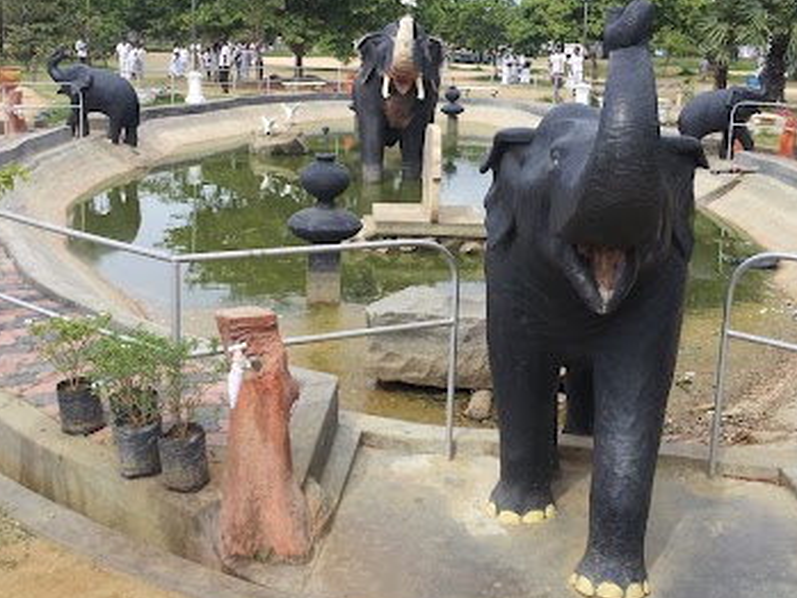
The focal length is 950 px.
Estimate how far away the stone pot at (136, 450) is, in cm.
388.5
